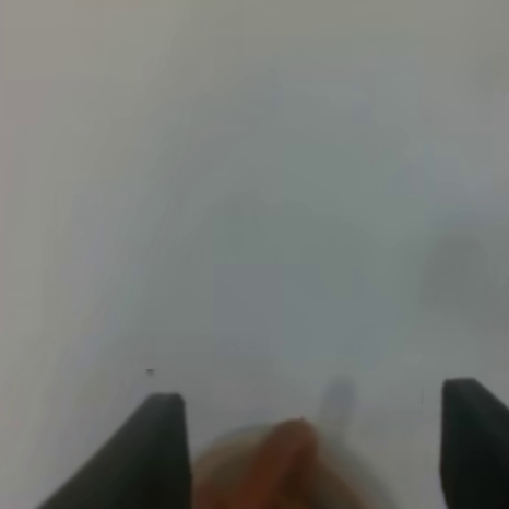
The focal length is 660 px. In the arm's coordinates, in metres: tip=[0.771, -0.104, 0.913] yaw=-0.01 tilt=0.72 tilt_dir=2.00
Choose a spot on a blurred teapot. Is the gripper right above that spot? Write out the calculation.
Blurred teapot: pixel (283, 471)
Where the gripper would land: (413, 412)
Offset right in the picture ≈ -0.054 m
Offset up in the picture ≈ -0.024 m
Picture right, in the arm's axes = (cos(yaw), sin(yaw)) = (cos(-0.01), sin(-0.01)) = (1.000, -0.010)
Picture up, in the arm's axes = (-sin(yaw), cos(yaw)) = (0.010, 1.000)
Move = offset right · picture right + offset up · picture up = -0.054 · (1.000, -0.010) + (-0.024) · (0.010, 1.000) = (-0.054, -0.023) m
New position = tip + move = (0.771, -0.104) + (-0.054, -0.023) = (0.717, -0.127) m
Length of the move = √((-0.054)² + (-0.023)²) = 0.059 m
Lined up (within 0.02 m)? 0.059 ≥ 0.02, so no
